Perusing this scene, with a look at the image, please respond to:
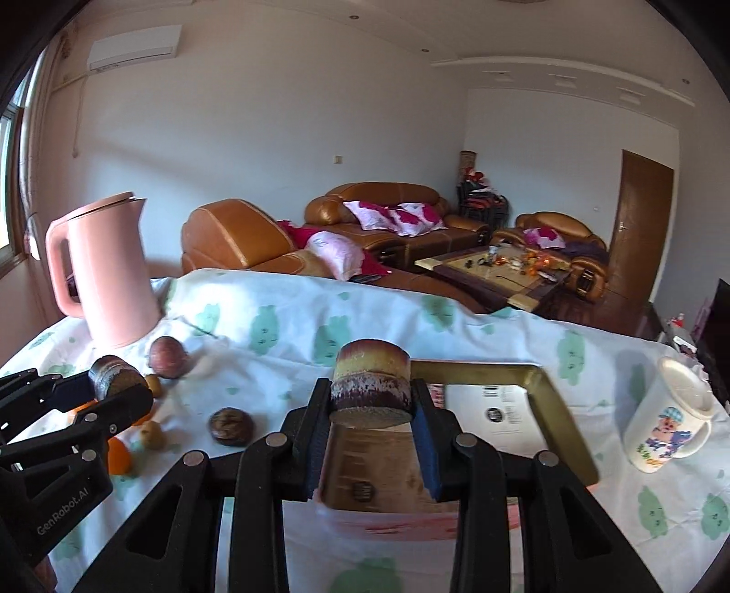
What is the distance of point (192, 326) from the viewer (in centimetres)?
33.5

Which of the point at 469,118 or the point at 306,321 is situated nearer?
the point at 306,321

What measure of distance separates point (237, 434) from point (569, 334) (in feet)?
1.19

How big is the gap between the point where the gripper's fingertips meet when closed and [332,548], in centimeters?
11.9

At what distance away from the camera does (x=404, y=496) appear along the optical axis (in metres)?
0.17

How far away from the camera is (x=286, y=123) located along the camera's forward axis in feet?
6.73

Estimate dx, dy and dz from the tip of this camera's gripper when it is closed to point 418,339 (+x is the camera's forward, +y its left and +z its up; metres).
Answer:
(0.170, -0.053, 0.010)

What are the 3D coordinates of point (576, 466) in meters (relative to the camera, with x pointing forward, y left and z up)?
(0.155, -0.169, -0.124)

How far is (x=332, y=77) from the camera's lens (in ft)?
6.83

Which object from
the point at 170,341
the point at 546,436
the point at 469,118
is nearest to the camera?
the point at 546,436

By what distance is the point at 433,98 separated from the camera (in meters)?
3.04

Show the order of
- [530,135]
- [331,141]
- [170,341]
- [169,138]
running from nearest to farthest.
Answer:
[170,341], [169,138], [331,141], [530,135]

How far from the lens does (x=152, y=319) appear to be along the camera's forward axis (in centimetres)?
34.4

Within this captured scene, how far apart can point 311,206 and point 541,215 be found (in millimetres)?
3026

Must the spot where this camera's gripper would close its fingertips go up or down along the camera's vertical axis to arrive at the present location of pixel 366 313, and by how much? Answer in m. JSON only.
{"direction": "up", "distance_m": 0.037}

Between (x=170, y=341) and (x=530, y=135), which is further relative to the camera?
(x=530, y=135)

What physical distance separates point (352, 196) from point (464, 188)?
2102mm

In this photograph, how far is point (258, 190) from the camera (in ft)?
7.17

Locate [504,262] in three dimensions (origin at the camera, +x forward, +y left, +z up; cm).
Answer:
(183.0, -98.7, 37.7)

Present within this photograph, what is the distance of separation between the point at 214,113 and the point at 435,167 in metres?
3.07

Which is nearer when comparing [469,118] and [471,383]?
[471,383]

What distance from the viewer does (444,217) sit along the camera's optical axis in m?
3.37

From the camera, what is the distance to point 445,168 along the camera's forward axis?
3771 millimetres

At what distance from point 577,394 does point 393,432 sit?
223 mm

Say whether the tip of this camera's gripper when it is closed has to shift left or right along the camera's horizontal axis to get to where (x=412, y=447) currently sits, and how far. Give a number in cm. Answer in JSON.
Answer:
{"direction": "right", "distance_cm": 3.6}

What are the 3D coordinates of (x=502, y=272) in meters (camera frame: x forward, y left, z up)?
(1.644, -0.864, 0.268)

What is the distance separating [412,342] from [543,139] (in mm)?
4521
